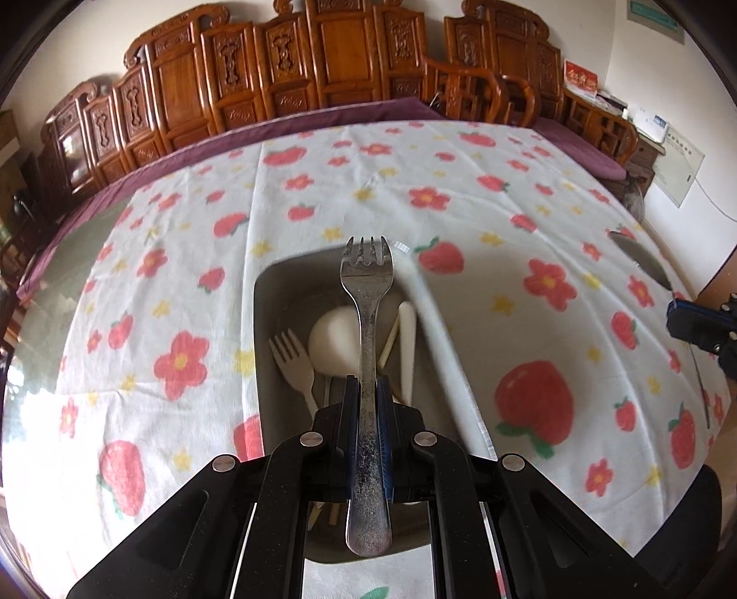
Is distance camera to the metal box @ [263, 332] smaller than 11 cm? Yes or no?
no
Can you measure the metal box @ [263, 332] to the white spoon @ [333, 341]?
around 5.0 cm
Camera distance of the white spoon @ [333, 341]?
around 19.5 cm
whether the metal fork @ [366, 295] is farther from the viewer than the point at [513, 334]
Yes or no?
no
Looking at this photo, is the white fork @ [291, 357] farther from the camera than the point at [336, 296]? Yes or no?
no
